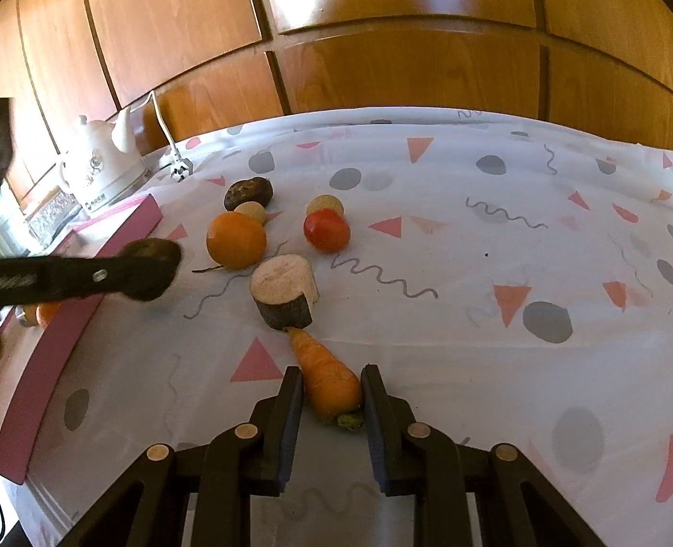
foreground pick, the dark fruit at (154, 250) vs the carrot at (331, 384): the carrot
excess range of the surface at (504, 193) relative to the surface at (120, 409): 9.4 centimeters
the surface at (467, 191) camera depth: 21.7 centimeters
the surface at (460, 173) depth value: 23.8 centimeters
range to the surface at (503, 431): 8.9 centimeters
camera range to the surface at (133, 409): 11.5 centimeters
